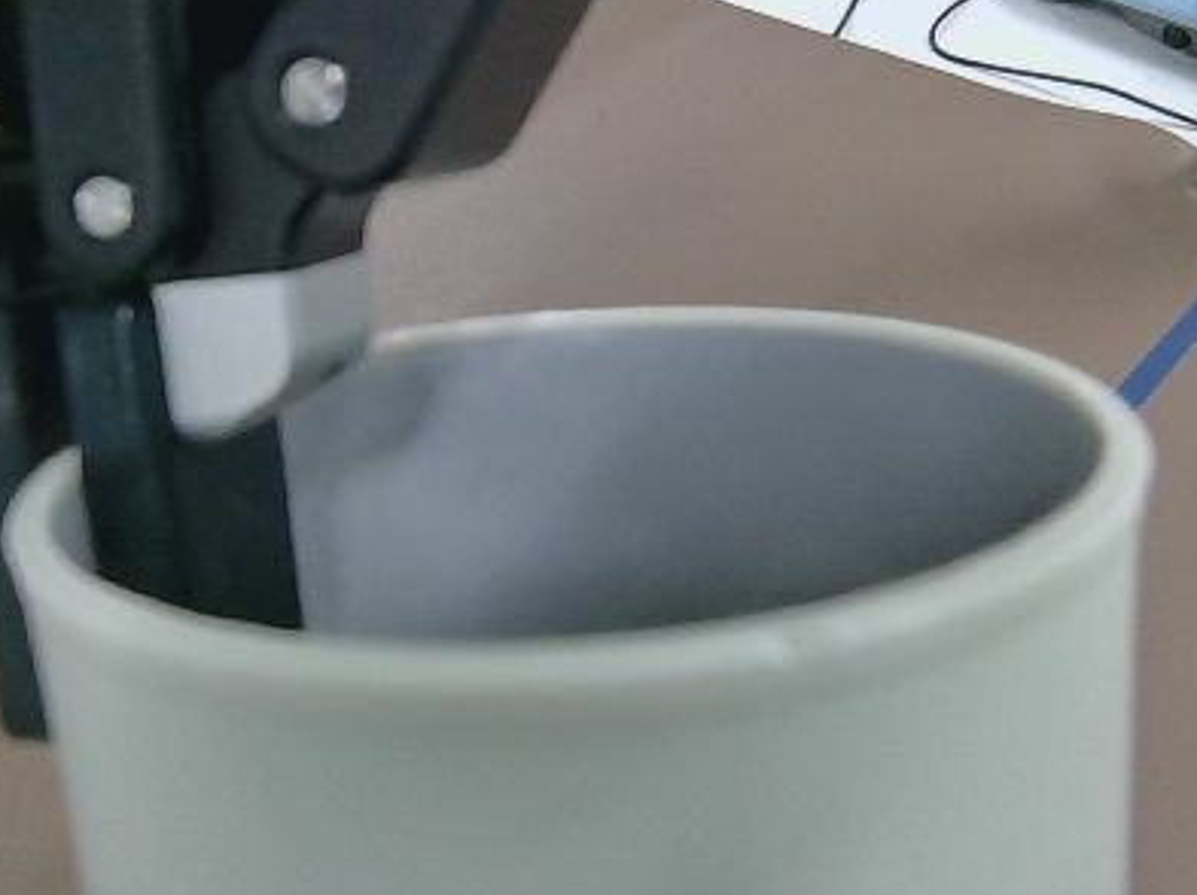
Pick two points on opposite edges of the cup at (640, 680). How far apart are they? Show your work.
Actual size: about 7.6 cm
Edge pixels: (44, 680), (1128, 680)
Size in pixels = 1128 - 44 = 1084 px
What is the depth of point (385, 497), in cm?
14.7
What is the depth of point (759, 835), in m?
0.08
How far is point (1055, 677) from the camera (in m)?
0.09
